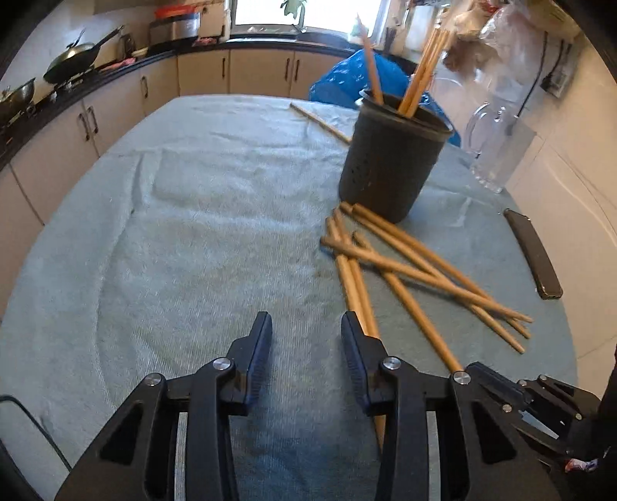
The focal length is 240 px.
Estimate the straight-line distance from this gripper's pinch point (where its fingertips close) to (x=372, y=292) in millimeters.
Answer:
59

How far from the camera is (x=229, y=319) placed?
0.137 meters

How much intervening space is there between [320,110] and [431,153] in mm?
278

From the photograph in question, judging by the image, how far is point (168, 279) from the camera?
0.144 meters

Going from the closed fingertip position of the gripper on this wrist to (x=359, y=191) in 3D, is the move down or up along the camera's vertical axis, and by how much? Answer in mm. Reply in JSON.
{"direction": "up", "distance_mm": 90}

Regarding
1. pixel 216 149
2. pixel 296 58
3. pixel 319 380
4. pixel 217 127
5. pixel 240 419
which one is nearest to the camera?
pixel 240 419

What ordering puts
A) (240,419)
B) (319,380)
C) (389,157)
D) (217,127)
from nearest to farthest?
(240,419), (319,380), (389,157), (217,127)

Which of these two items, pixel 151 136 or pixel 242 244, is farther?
pixel 151 136

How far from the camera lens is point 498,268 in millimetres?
206

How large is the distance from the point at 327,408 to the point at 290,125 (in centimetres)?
33.0

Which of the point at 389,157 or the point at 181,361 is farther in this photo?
the point at 389,157

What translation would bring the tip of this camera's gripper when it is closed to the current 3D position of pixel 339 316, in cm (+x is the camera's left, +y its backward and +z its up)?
(-2.1, -2.0, -0.4)

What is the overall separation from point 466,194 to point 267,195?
28.2 centimetres

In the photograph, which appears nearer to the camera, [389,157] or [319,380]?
[319,380]

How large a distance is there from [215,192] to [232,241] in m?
0.061

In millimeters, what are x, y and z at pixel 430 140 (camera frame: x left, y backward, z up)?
(-88, -138, 83)

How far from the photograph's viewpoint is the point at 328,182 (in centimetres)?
23.1

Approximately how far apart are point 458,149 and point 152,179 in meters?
0.551

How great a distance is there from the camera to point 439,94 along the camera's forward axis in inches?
30.20

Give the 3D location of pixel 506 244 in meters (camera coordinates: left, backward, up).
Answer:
(-0.271, -0.238, 0.017)

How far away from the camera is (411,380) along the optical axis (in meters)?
0.067

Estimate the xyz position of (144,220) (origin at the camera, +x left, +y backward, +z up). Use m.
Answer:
(0.140, -0.168, 0.031)

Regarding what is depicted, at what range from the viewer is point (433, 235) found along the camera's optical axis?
21.3 cm

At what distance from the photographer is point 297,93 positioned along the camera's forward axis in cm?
111.8

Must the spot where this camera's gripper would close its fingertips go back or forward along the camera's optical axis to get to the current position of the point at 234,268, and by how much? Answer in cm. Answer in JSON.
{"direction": "forward", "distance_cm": 2.8}

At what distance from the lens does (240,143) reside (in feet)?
0.835

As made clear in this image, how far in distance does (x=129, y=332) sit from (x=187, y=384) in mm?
85
